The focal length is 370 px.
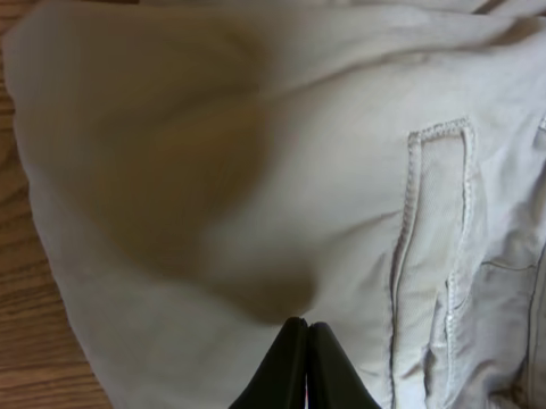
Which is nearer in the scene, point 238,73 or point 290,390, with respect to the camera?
point 290,390

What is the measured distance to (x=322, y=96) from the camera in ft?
0.49

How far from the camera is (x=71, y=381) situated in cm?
21.0

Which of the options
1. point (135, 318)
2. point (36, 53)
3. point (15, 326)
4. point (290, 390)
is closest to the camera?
point (290, 390)

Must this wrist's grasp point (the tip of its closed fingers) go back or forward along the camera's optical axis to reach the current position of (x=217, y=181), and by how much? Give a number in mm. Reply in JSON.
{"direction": "forward", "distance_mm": 61}

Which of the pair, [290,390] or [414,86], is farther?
[414,86]

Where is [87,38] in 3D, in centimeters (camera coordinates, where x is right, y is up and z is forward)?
(-6.8, 6.1, 14.3)

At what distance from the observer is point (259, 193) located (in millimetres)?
156

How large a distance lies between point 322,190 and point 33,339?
16.5 cm

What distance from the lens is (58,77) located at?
5.81 inches

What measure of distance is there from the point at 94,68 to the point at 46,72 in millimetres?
19

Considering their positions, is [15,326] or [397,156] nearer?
[397,156]

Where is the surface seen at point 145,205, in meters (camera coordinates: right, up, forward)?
(-0.053, 0.000, 0.160)

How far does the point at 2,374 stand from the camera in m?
0.21

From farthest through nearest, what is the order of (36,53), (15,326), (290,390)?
(15,326), (36,53), (290,390)

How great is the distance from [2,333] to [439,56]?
244mm

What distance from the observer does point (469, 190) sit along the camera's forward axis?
170mm

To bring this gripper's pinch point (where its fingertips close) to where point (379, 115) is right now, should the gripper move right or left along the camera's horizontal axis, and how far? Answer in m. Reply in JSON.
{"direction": "right", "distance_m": 0.036}

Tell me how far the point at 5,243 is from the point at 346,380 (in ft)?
0.57

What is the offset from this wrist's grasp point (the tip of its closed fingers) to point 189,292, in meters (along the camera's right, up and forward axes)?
(-0.046, -0.005, 0.075)

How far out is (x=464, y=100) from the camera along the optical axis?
155 mm

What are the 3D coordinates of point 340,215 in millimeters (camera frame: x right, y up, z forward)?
(31, -5, 165)

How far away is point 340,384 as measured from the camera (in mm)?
60

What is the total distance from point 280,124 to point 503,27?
4.09 inches

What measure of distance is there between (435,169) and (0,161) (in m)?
0.18

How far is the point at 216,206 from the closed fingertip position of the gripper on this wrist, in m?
0.08

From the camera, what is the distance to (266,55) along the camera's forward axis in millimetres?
143
